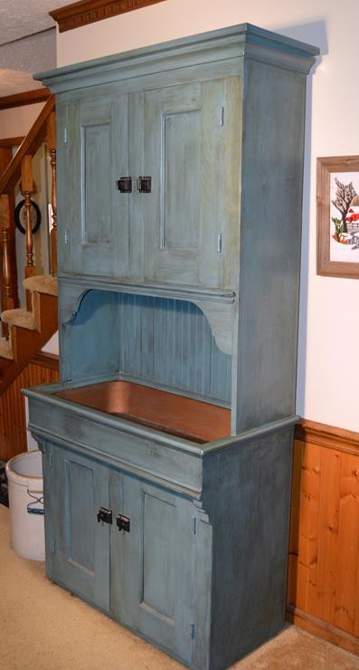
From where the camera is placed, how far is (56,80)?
284 centimetres

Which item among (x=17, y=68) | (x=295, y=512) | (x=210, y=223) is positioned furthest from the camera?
(x=17, y=68)

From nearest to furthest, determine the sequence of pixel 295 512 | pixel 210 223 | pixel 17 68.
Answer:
pixel 210 223
pixel 295 512
pixel 17 68

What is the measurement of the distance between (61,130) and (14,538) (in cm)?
189

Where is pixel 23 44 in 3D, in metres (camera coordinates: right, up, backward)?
(-0.89, 1.66, -4.14)

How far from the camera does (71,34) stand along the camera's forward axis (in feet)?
11.4

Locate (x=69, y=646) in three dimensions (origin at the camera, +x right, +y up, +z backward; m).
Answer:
(-0.42, -1.18, -2.73)

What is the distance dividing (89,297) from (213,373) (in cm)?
66

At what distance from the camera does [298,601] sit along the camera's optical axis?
2.86 metres

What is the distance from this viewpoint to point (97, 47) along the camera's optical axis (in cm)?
335

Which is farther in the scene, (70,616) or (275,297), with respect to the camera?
(70,616)

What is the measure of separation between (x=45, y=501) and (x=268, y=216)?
160 cm

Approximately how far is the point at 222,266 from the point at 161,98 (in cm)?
63

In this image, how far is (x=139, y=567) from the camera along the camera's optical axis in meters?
2.71

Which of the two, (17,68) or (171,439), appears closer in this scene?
(171,439)

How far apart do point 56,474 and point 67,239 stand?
985 mm

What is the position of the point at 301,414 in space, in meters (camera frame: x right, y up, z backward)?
(0.46, -0.30, -2.74)

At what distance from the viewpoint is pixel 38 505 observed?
332cm

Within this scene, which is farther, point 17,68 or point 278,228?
point 17,68

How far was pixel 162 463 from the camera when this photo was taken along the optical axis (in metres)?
2.47

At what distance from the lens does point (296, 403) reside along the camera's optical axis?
275cm

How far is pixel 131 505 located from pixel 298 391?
76cm

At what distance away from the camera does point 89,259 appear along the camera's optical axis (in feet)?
9.36
